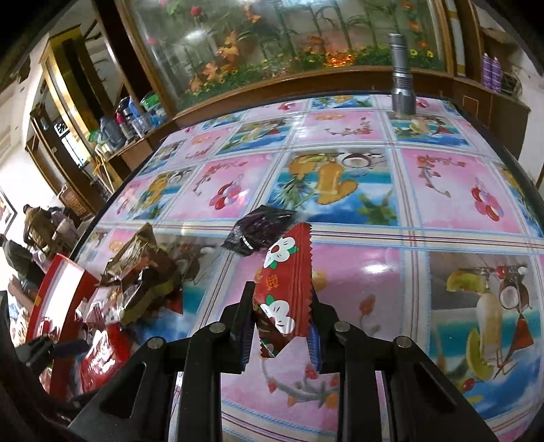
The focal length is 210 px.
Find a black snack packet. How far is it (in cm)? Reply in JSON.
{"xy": [261, 227], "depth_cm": 16.5}
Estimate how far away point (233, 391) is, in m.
0.104
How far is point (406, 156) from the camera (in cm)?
19.9
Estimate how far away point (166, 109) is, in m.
1.118
